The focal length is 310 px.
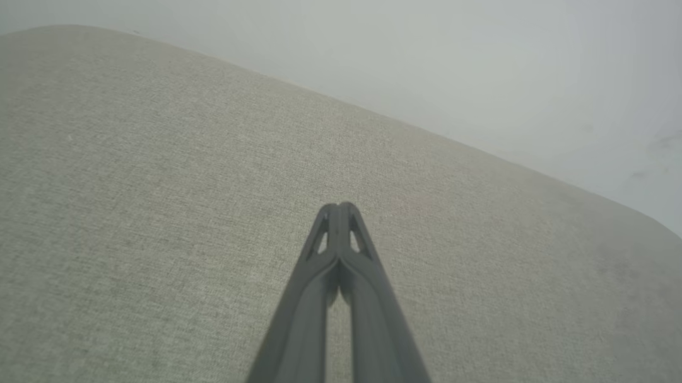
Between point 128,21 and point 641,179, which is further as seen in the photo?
point 641,179

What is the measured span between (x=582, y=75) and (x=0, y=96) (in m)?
0.815

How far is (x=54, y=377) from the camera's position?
5.16 inches

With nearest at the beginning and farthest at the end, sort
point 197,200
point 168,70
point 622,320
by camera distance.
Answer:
point 197,200
point 622,320
point 168,70

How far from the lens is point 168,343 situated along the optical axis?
153mm

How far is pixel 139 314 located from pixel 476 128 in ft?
2.136

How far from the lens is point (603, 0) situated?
0.490 m

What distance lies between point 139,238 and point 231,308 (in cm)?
7.1

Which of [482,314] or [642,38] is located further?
[642,38]

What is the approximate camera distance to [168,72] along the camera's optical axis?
0.351 m

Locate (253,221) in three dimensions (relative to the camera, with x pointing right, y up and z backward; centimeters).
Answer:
(-6.2, -2.1, -21.9)

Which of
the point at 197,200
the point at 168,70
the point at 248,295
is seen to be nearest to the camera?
the point at 248,295

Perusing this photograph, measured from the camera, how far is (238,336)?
6.48 inches

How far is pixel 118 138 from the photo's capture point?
241 millimetres

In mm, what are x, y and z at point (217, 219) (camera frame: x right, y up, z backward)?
(-83, -19, -212)

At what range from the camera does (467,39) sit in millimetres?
544

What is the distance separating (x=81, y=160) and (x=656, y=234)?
27.99 inches

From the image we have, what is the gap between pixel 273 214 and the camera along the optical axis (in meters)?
0.230

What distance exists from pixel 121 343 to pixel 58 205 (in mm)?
100

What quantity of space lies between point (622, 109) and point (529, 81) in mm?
216

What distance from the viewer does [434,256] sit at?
0.251 metres

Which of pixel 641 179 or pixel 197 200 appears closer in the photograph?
pixel 197 200

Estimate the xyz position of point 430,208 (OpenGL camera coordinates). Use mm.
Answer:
(86, -16, -298)
